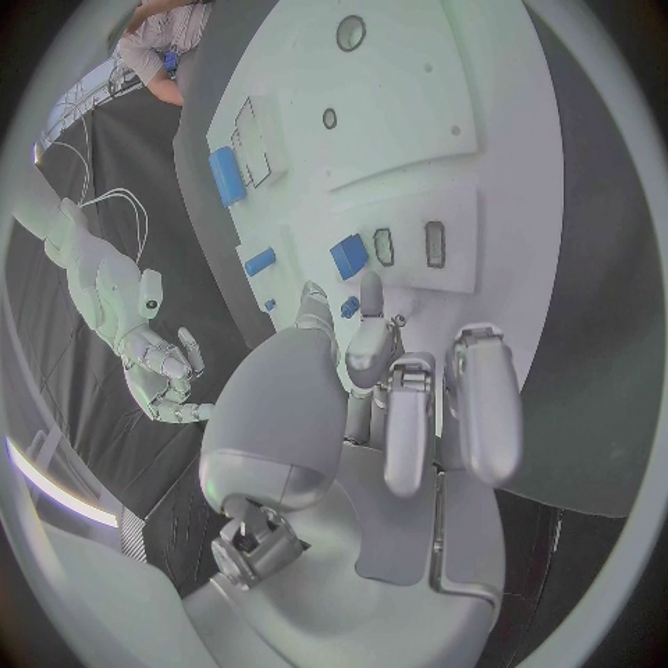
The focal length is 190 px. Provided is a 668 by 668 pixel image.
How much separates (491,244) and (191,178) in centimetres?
58.6

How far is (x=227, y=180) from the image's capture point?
18.5 centimetres

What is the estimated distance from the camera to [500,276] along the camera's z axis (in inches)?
3.45

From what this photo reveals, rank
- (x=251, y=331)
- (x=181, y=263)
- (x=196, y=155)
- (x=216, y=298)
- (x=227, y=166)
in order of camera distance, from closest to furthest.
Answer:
(x=227, y=166) < (x=196, y=155) < (x=251, y=331) < (x=181, y=263) < (x=216, y=298)

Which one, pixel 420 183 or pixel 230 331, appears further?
pixel 230 331

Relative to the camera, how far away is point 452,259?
99 millimetres

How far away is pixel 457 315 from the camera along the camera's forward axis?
0.400ft

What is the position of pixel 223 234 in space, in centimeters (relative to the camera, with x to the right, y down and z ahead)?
(-24.3, -17.7, 34.2)

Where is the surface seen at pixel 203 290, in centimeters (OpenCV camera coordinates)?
(-78.5, -22.5, 94.8)

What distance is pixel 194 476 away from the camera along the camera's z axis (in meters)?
0.865

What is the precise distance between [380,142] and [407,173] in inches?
0.87

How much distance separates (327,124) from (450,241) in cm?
10.5

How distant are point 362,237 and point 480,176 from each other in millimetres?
88

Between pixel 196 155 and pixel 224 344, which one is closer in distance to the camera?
pixel 196 155

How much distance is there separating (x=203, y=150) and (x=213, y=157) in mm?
156

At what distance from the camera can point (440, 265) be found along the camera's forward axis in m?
0.106

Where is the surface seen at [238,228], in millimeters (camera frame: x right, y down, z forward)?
(-164, -146, 273)

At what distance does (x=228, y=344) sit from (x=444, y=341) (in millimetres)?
1367

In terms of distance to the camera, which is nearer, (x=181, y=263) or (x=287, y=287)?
(x=287, y=287)

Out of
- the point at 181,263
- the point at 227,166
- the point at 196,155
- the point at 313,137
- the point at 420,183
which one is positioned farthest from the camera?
the point at 181,263

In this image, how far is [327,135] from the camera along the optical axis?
0.106 meters

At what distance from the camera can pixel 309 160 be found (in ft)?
0.431

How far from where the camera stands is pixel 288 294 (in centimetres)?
24.4
